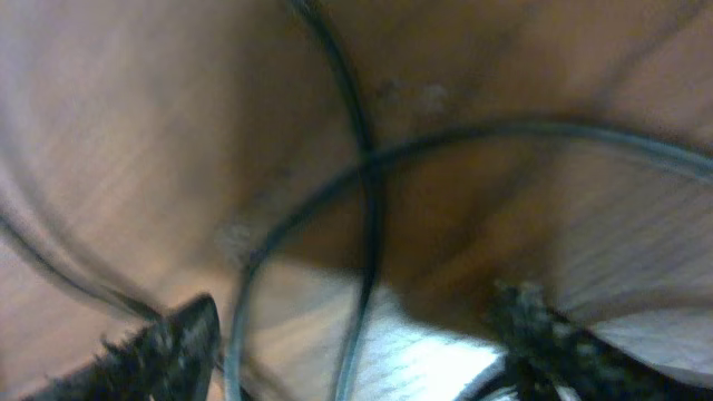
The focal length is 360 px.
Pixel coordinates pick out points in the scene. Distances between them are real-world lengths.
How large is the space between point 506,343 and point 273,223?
0.075 m

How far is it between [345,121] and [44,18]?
0.121 meters

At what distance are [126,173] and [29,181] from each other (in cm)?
5.0

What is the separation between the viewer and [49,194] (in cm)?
14.1

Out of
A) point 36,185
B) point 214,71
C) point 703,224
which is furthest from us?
point 36,185

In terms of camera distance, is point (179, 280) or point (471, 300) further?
point (179, 280)

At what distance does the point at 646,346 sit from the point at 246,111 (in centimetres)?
12.8

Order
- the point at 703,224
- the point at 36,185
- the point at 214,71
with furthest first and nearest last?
1. the point at 36,185
2. the point at 214,71
3. the point at 703,224

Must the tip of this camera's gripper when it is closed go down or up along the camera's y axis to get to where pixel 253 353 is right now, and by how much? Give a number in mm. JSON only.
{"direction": "down", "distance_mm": 19}

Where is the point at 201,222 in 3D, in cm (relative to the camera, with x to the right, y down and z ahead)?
(-5.2, 0.8, 12.3)

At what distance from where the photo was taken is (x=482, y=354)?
103 mm

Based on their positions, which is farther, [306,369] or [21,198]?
[21,198]

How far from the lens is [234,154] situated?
0.381 ft

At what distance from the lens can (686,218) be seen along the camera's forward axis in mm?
85

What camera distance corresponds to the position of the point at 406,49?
9.7 centimetres

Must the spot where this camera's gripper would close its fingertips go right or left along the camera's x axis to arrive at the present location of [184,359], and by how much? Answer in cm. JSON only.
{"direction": "left", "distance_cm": 3.4}

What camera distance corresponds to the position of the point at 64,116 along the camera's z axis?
0.440 ft

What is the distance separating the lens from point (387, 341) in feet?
0.362

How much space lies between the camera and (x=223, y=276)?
4.88 inches

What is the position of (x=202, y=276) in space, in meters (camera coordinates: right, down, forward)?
(-0.053, 0.027, 0.126)

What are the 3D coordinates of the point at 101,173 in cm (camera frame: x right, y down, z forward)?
(-9.3, -0.9, 13.3)

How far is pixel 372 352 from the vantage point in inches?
4.42

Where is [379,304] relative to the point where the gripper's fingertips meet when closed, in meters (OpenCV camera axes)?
(0.008, -0.003, 0.015)

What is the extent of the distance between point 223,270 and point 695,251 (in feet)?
0.434

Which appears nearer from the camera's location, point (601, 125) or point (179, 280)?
point (601, 125)

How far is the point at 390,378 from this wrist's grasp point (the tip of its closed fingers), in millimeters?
29
